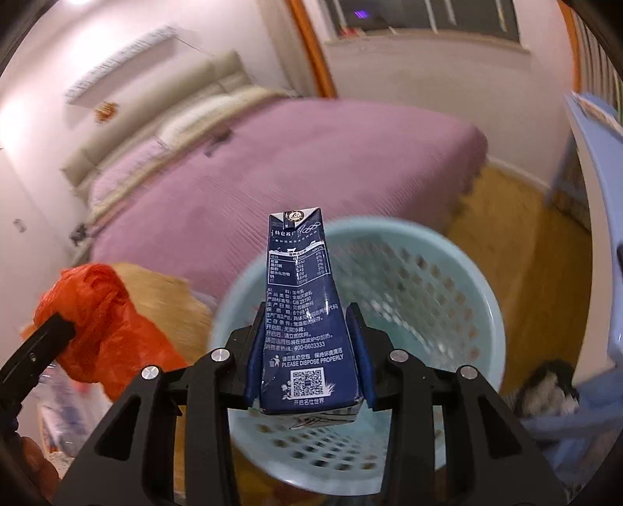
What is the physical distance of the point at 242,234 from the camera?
1.981 feet

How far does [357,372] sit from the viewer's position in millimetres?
81

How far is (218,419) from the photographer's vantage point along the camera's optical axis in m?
0.051

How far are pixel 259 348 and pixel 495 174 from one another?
1795mm

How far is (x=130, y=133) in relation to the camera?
1.382 meters

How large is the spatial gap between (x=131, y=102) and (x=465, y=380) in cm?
234.1

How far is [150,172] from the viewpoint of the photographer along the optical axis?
1222 mm

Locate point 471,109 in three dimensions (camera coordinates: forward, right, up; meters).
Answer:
(1.098, 1.050, 0.938)

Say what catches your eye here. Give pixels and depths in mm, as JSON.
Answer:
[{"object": "dark blue milk carton", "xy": [304, 311], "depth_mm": 105}, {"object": "pale blue perforated laundry basket", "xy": [428, 280], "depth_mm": 254}]

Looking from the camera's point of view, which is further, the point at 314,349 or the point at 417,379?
the point at 314,349

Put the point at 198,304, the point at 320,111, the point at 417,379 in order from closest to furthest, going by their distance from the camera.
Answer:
the point at 417,379 < the point at 198,304 < the point at 320,111

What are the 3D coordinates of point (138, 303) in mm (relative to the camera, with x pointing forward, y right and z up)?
(258, -232, -67)

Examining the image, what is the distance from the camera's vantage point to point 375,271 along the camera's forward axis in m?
0.304

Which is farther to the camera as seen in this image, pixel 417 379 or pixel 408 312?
pixel 408 312

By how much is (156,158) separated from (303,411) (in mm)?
1675

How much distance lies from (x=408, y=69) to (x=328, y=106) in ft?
2.532

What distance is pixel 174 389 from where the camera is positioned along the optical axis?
0.206ft

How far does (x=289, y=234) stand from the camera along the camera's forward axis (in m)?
0.139
